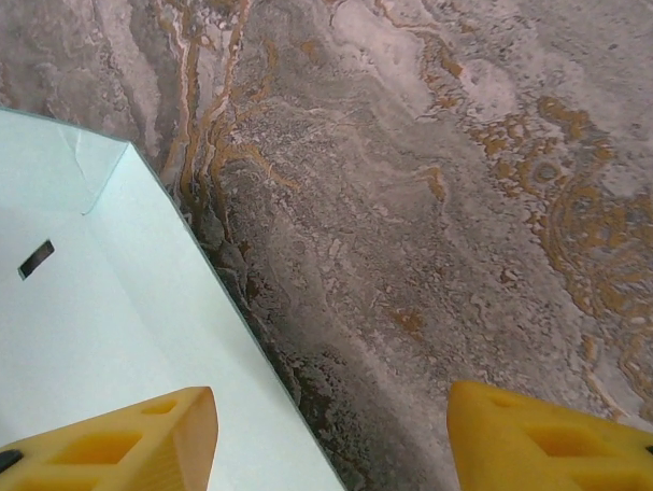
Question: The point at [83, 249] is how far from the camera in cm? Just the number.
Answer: 14.3

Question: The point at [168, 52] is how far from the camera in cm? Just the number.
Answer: 13.4

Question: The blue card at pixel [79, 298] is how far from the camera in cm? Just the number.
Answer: 14.6

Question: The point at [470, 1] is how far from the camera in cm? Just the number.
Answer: 11.0

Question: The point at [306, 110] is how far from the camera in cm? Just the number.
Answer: 12.3

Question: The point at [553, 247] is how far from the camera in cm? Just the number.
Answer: 10.8

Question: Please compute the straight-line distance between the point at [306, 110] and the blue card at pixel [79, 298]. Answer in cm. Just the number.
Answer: 10.2

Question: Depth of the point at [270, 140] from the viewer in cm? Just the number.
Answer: 12.7

